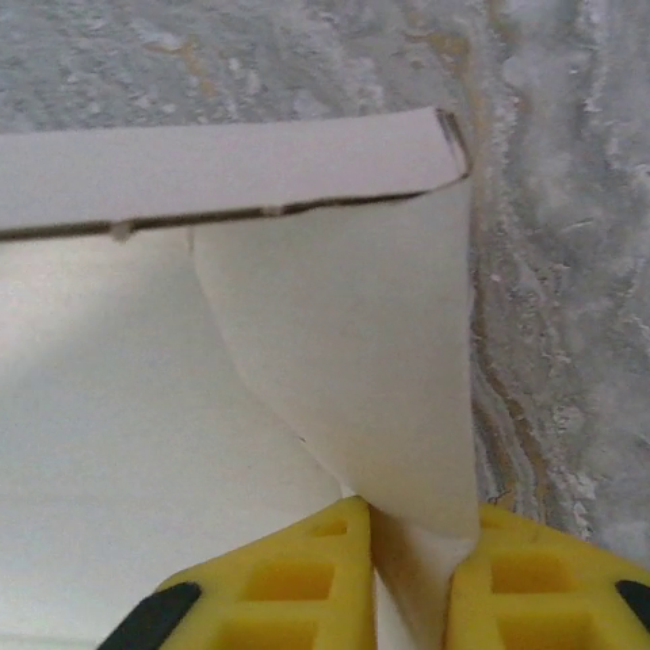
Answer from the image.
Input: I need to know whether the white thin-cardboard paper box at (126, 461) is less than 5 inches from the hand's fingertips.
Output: yes
